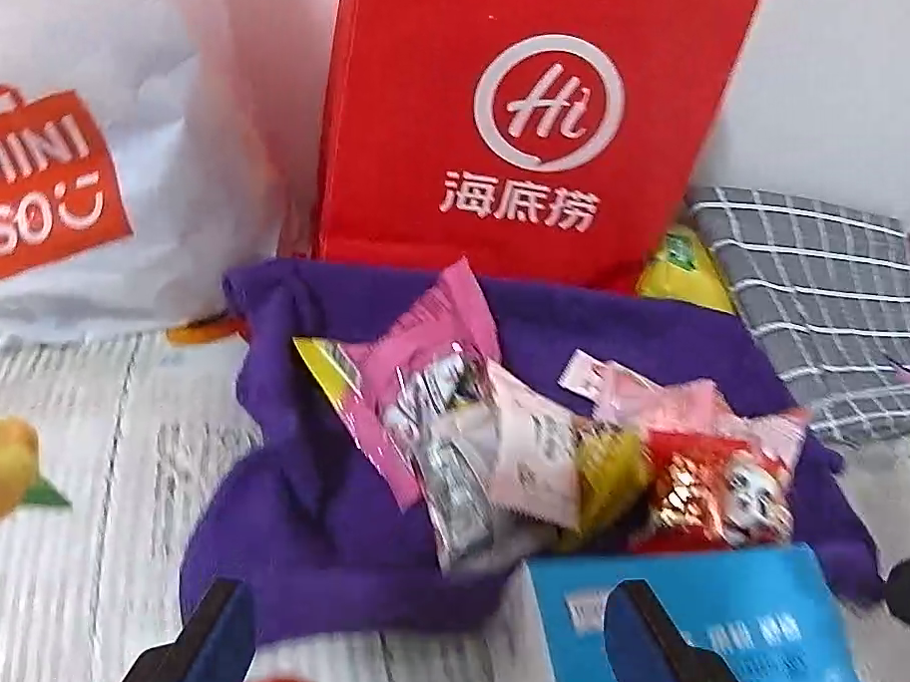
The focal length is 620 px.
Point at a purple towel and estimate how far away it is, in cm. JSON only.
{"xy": [304, 522], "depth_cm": 24.9}
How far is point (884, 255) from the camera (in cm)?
49.7
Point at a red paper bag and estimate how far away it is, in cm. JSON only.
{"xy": [532, 59], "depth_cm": 27.3}
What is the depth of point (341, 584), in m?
0.221
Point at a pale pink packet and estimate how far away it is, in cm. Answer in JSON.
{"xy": [421, 370], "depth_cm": 27.8}
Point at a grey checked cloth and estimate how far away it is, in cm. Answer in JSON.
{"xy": [826, 284], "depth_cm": 46.5}
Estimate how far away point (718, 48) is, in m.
0.272
